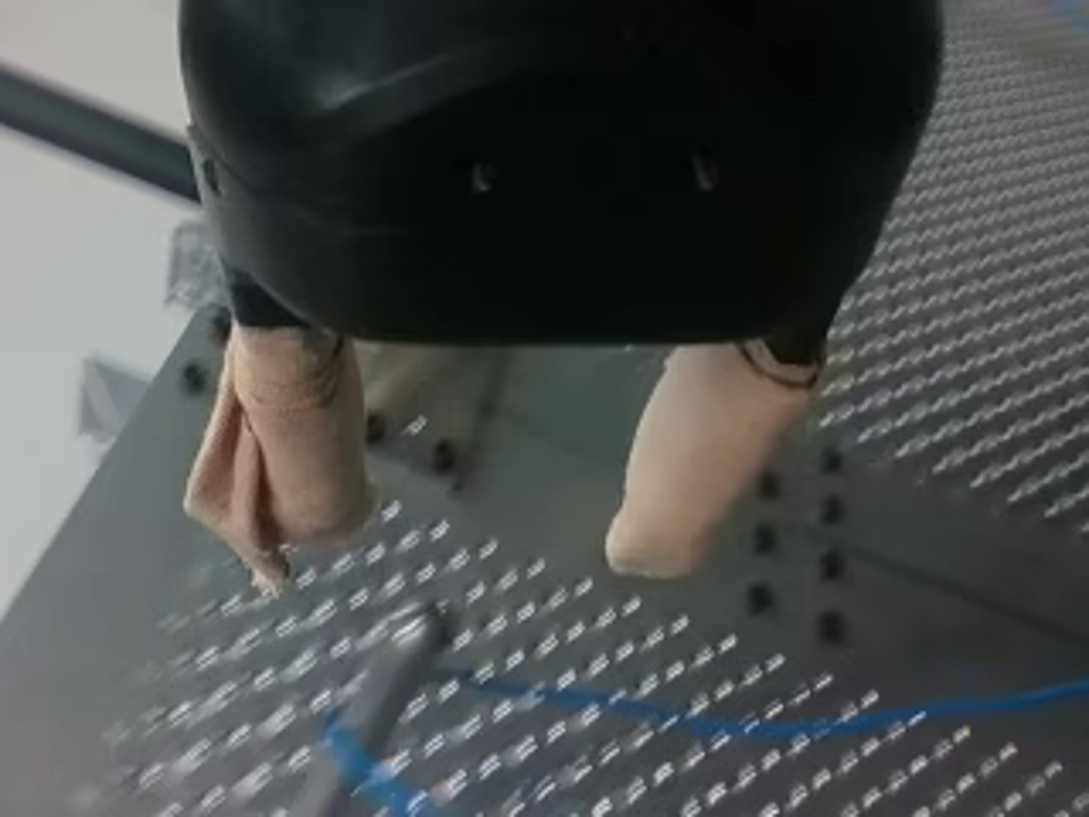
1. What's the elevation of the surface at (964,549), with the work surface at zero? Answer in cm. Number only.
0.0
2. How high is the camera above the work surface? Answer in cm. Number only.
32.2
